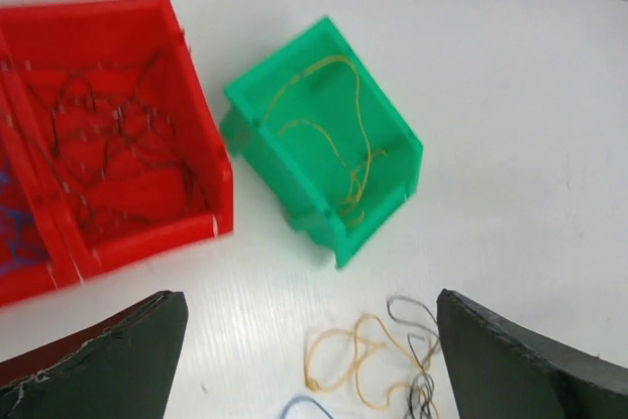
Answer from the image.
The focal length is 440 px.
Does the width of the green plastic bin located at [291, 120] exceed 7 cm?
yes

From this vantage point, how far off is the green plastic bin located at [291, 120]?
16.3 in

